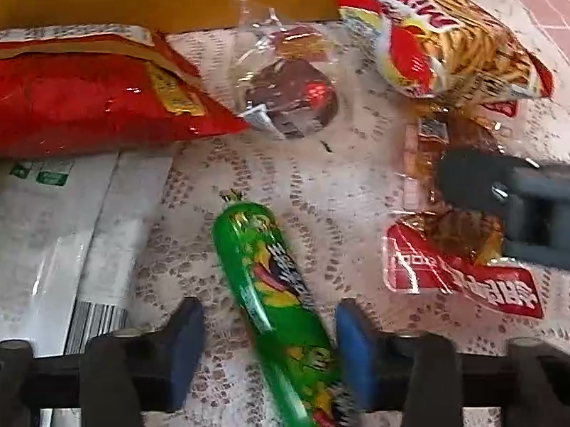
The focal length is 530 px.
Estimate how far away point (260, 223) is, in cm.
17.3
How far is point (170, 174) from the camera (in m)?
0.196
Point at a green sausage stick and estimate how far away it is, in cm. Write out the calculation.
Pixel: (285, 330)
Opposite edges: (252, 336), (314, 312)
Span in the image = sqrt((314 - 252)**2 + (336 - 312)**2) = 66 px
Actual span ~ 2.0 cm
Depth = focal length * actual span / span in the image = 530 * 2.0 / 66 = 16.1 cm
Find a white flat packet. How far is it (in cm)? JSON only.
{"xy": [59, 252], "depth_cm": 15.7}
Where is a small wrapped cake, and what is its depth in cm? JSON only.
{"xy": [288, 82], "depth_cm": 18.6}
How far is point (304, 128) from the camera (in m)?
0.184
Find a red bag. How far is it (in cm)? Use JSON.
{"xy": [45, 111], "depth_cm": 15.1}
